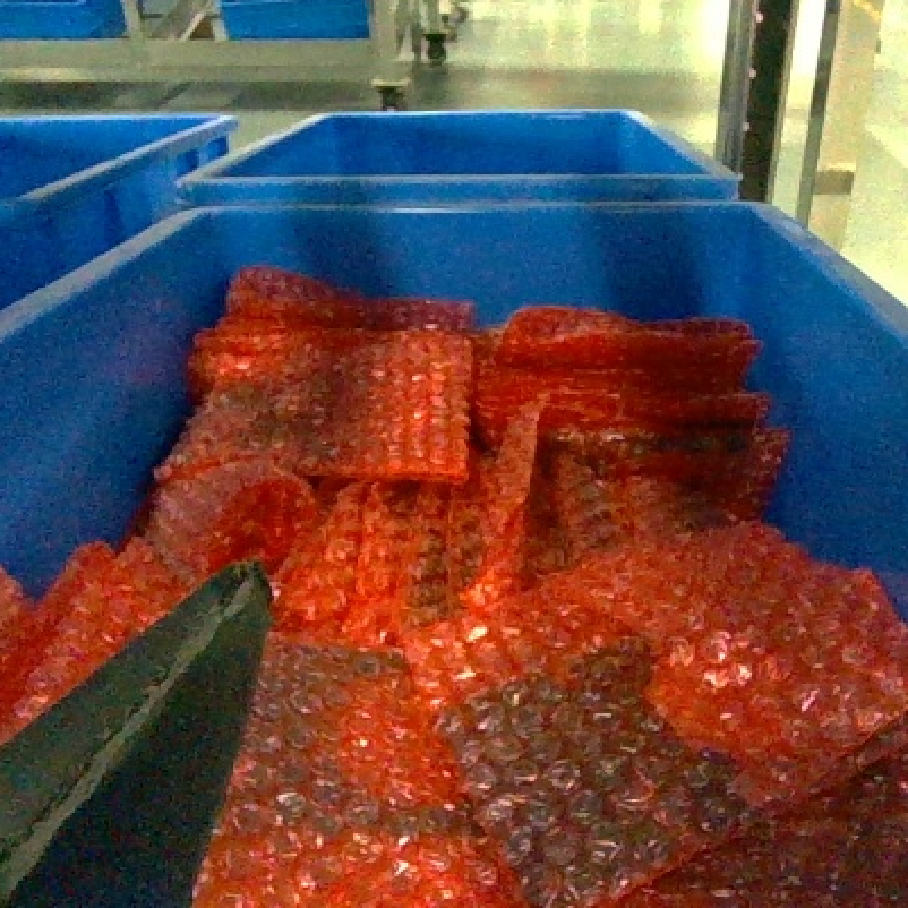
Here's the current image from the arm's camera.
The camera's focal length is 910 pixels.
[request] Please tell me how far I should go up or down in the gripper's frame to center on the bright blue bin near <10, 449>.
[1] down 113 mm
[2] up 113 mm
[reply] [1] down 113 mm
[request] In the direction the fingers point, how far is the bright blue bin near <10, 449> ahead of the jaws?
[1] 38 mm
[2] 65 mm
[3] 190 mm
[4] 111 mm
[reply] [3] 190 mm
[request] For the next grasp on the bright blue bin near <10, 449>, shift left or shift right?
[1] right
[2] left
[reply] [2] left
